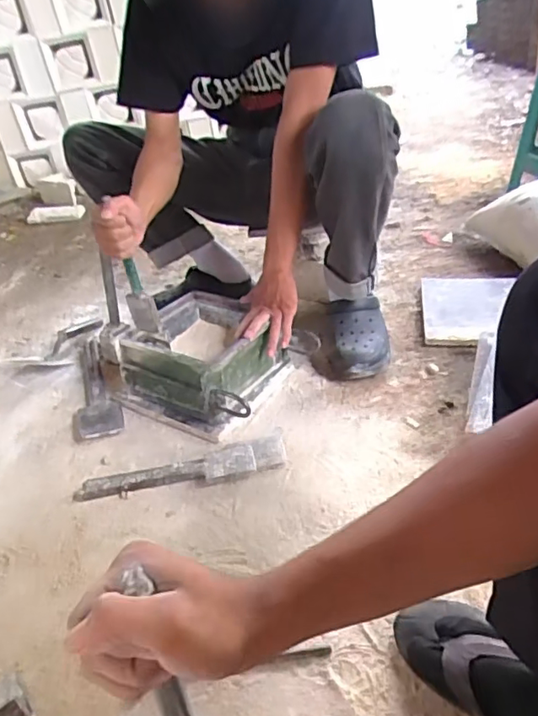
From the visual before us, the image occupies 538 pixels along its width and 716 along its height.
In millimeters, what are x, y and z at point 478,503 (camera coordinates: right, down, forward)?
(118, 82, 319)

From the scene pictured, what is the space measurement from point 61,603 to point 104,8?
163.1 cm

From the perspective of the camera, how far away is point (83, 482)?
89.9 centimetres

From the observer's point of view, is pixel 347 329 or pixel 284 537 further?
pixel 347 329

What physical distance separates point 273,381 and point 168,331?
0.715 ft

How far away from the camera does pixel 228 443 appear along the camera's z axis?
948 mm

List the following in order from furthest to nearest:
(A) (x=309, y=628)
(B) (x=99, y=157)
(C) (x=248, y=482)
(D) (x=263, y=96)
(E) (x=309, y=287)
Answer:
1. (E) (x=309, y=287)
2. (B) (x=99, y=157)
3. (D) (x=263, y=96)
4. (C) (x=248, y=482)
5. (A) (x=309, y=628)

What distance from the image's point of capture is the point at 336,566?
31.8cm

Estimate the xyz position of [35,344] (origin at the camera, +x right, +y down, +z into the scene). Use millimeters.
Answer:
(-516, -31, 1249)

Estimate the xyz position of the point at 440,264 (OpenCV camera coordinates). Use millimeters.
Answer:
(426, -231, 1401)

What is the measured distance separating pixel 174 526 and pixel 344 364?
0.44m

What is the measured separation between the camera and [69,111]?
197.7 cm

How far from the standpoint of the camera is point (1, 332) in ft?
4.26

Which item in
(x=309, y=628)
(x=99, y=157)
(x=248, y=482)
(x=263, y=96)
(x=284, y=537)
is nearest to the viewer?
(x=309, y=628)

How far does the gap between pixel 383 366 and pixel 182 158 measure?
54.8 cm

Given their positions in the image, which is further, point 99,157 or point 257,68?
point 99,157

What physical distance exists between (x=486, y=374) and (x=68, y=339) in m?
0.84

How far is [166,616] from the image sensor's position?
27.4cm

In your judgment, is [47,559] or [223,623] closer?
[223,623]

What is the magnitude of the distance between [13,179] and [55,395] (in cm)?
135.4

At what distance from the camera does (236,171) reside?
1.15 m

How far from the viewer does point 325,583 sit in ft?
1.04

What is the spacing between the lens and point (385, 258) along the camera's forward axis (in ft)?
4.83
